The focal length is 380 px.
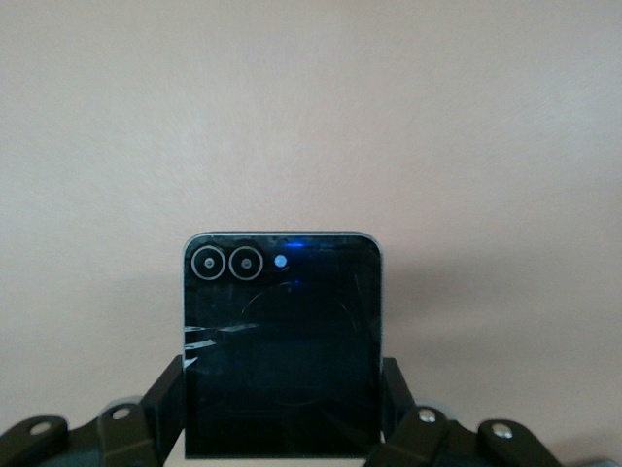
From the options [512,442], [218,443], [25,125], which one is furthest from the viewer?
[25,125]

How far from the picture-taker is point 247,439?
135 mm

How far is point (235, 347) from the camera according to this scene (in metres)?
0.14

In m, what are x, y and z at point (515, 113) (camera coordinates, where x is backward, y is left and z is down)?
(-0.225, -0.122, -0.073)

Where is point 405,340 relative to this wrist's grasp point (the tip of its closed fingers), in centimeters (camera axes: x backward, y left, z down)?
(-6.3, -6.6, 0.4)

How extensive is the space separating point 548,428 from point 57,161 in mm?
336

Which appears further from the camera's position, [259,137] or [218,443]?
[259,137]

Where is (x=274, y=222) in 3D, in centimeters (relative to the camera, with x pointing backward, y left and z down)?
(-22.1, 2.3, -0.7)

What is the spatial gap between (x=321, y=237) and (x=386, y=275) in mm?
98

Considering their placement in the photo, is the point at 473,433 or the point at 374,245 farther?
the point at 374,245

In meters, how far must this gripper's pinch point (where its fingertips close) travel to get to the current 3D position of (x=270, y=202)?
0.10

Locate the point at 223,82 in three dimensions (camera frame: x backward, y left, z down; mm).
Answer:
(-217, 52, -89)

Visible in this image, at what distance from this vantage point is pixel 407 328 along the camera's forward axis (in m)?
0.23

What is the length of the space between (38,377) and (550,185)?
1.070ft

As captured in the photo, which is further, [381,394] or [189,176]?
[189,176]

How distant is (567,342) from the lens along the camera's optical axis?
0.756 ft

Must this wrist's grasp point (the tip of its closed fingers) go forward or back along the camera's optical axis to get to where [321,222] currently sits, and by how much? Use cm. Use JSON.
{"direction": "forward", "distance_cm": 5.8}

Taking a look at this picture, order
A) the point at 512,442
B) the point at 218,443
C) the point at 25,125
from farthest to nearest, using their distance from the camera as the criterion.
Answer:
the point at 25,125 > the point at 218,443 > the point at 512,442

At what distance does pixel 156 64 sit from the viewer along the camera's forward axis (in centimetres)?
21.6

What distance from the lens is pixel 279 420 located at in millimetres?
136

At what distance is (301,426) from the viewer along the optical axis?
0.14 m

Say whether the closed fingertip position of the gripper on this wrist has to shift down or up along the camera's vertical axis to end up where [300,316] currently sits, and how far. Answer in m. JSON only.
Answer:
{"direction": "up", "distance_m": 0.030}

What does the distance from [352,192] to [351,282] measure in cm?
9.5

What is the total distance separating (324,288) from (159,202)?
12.9 centimetres

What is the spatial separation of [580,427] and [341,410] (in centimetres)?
19.2

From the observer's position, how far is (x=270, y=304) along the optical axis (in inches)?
5.40

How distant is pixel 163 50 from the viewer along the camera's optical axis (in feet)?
0.71
